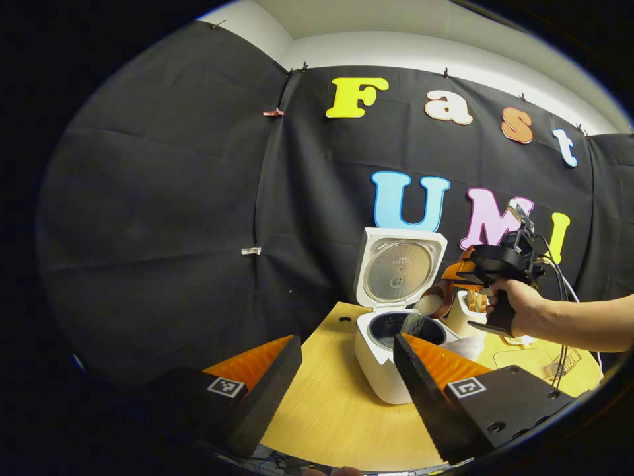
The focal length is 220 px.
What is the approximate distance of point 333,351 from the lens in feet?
1.787

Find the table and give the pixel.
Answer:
[330,416]

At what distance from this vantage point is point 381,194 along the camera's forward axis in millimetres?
829

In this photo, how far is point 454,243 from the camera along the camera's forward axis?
0.751 m

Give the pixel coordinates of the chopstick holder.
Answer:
[565, 360]

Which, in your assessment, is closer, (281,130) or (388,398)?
(388,398)

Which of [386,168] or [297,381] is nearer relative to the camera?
[297,381]

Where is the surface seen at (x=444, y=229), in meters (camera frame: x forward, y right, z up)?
(0.759, 0.527, 0.041)

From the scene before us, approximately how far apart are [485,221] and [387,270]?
0.580 meters

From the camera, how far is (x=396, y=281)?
0.535 m

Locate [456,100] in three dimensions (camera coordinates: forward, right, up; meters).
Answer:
(0.635, 0.634, 0.765)

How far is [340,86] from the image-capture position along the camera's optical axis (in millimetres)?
795

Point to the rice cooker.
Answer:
[386, 357]

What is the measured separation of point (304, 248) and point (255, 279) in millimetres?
291

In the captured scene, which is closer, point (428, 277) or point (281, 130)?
point (428, 277)

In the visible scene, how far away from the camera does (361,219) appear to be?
2.864 ft

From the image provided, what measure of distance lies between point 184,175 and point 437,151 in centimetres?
97.8

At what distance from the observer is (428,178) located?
29.60 inches

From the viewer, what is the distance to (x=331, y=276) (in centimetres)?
94.4

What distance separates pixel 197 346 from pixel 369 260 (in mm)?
761
